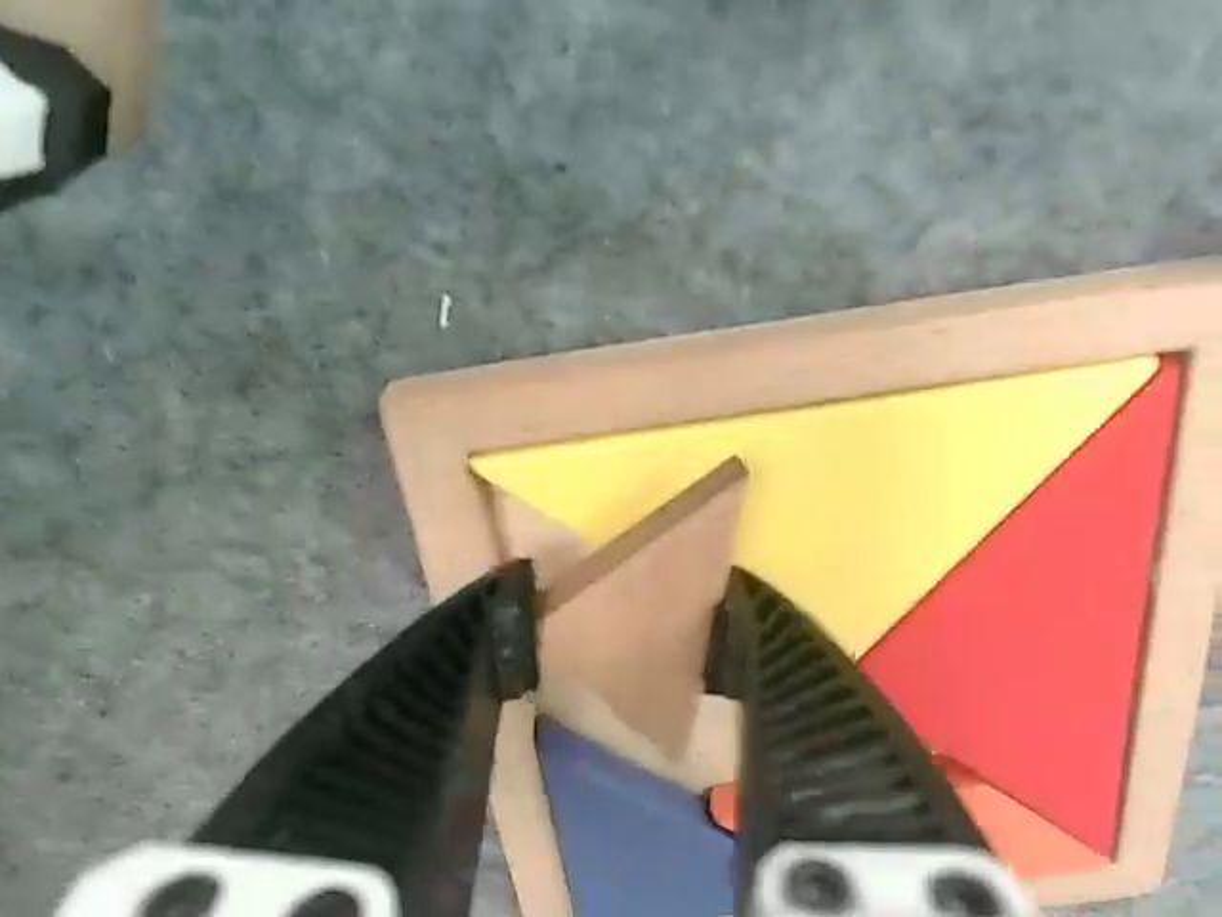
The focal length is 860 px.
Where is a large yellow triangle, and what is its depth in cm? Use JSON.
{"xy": [871, 491], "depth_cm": 13.2}
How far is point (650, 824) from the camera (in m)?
0.162
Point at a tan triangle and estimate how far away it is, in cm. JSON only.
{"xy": [631, 610], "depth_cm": 12.9}
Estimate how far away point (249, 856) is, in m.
0.075
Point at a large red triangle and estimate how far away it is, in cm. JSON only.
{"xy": [1007, 669], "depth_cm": 14.8}
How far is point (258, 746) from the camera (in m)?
0.158
